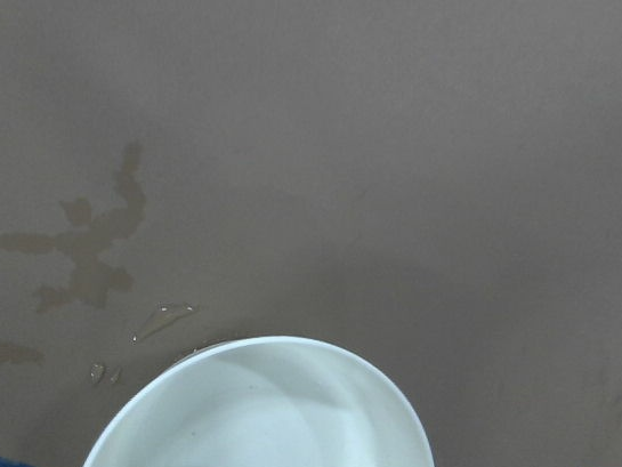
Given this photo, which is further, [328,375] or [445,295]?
[445,295]

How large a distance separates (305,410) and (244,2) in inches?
6.37

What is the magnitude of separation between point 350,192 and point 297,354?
0.07 metres

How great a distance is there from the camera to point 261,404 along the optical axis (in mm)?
209

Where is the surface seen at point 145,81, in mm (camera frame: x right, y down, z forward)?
(-61, -56, 196)

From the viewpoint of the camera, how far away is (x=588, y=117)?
256mm

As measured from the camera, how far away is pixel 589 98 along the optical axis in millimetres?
256

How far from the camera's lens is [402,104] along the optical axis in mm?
227

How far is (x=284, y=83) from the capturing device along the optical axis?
211 millimetres

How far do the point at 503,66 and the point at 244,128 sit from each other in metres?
0.12

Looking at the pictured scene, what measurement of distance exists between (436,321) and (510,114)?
9.9 cm

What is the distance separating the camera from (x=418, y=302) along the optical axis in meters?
0.23

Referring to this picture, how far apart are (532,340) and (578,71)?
128mm

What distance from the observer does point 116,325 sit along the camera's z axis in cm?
19.7

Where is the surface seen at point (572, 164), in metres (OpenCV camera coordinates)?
(0.123, -0.032, 0.255)

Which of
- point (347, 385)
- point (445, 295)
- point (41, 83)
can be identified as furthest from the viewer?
point (445, 295)

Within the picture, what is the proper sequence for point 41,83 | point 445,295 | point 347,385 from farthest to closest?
point 445,295, point 347,385, point 41,83

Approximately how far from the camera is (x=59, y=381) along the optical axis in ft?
0.63

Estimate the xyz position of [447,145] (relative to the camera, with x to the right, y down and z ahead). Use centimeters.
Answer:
(6.0, -3.8, 23.5)

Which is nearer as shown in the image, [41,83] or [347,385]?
[41,83]

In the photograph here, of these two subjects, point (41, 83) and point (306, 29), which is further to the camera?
point (306, 29)

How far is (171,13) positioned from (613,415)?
279 millimetres

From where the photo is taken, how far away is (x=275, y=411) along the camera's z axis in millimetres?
210
